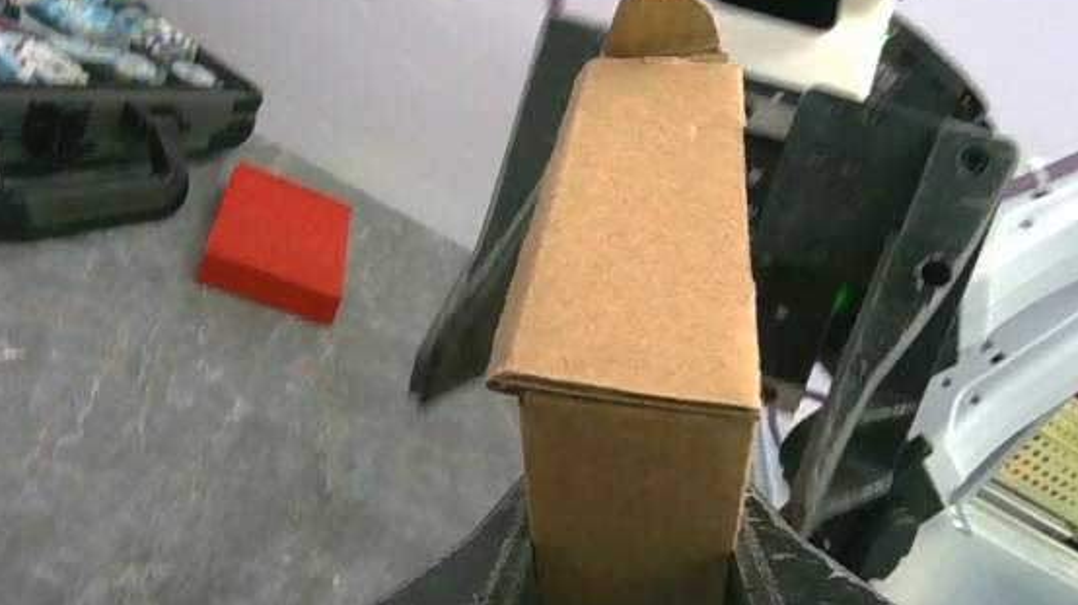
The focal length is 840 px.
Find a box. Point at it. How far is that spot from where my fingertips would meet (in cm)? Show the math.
Where the fingertips would meet: pixel (630, 483), depth ~ 14.9 cm
Box: pixel (625, 355), depth ~ 8.7 cm
Forward = object depth - fingertip depth = 8.7 - 14.9 = -6.2 cm
Right of the fingertips ~ 0.0 cm
Down from the fingertips ~ -2.1 cm
Straight-line distance = sqrt(forward**2 + right**2 + down**2) = sqrt((-6.2)**2 + 0.0**2 + (-2.1)**2) = 6.5 cm
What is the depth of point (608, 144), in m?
0.117
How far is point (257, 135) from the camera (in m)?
0.671
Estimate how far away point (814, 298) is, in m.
0.255
